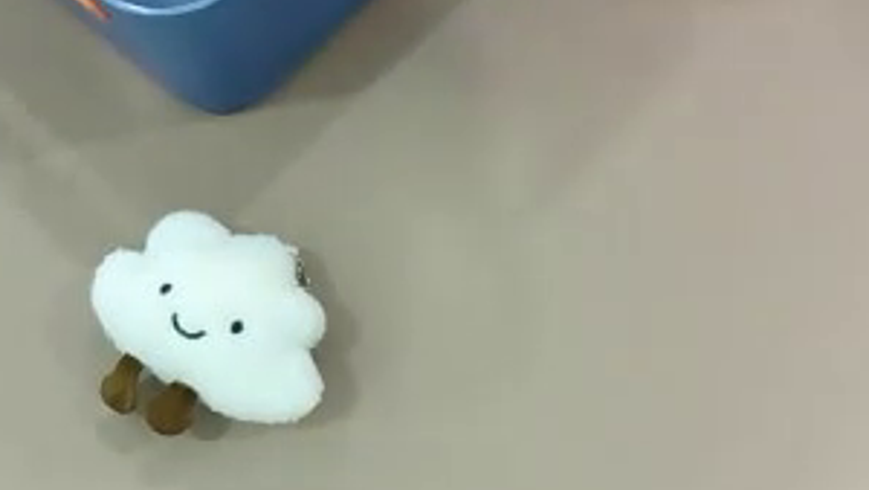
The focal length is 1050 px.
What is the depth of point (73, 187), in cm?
47.4
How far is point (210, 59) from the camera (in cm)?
42.0
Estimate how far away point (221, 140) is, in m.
0.469
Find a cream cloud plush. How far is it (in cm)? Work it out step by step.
Position in the image: (210, 329)
Opposite edges: (95, 276), (315, 347)
Span in pixels = sqrt((315 - 95)^2 + (347 - 276)^2) = 231 px
Actual span: about 9.6 cm
Depth = focal length * actual span / span in pixels = 1050 * 9.6 / 231 = 43.6 cm
